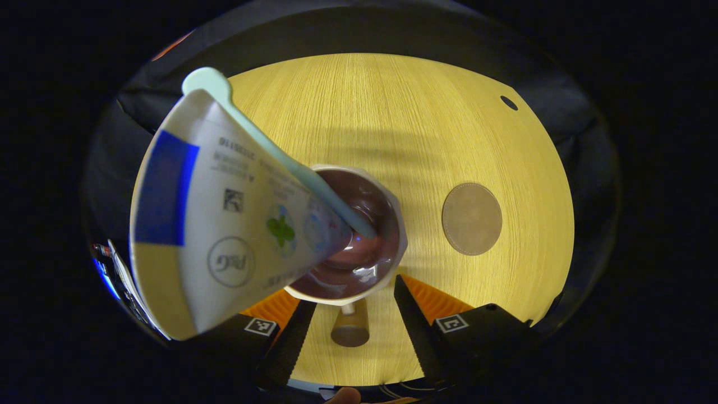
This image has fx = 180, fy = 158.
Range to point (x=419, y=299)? 90mm or so.
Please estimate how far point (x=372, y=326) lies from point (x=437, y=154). Approximately 297mm.
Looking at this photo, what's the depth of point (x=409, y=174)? Roughly 238mm from the viewpoint.
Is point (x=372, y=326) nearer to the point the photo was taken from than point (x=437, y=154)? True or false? true
